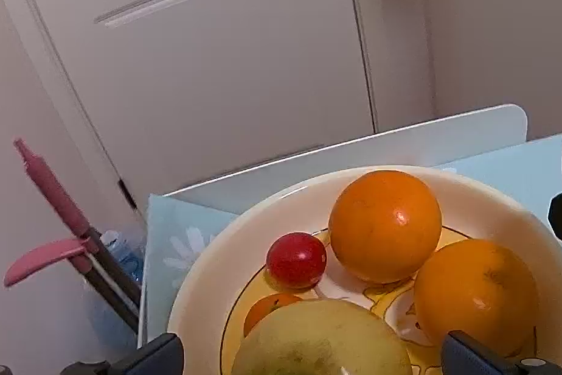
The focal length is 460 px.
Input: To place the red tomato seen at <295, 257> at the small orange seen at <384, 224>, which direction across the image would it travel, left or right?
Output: right
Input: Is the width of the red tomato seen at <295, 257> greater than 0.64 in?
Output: yes
